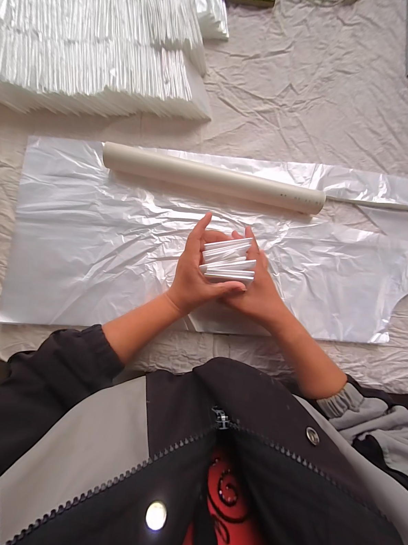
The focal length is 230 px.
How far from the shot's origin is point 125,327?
292mm

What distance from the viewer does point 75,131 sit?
0.396 metres

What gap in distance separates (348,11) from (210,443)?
0.781 metres

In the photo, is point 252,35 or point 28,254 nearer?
point 28,254

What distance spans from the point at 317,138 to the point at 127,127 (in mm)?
354

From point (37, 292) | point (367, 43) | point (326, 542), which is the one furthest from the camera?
point (367, 43)

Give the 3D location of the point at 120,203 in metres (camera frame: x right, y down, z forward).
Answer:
(-0.140, -0.115, 0.376)

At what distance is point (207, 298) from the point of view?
0.303 meters

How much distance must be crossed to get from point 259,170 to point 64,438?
440mm

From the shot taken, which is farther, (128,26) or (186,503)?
(128,26)

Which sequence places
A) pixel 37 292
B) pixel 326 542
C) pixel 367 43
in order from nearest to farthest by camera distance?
pixel 326 542, pixel 37 292, pixel 367 43

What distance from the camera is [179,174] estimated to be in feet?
1.243

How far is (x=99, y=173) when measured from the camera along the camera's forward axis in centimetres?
37.9

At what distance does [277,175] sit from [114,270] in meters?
0.326

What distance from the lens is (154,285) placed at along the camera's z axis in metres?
0.367

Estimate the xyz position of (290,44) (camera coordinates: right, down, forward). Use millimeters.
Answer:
(171, -453, 449)

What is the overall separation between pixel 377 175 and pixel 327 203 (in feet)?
0.337

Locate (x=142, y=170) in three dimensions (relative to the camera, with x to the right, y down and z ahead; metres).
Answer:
(-0.102, -0.169, 0.374)

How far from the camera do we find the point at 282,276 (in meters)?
0.384

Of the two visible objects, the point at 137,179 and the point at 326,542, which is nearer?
the point at 326,542

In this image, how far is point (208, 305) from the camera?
0.369 m

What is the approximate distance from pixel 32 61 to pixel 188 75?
24.0cm

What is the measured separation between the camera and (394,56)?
1.508ft
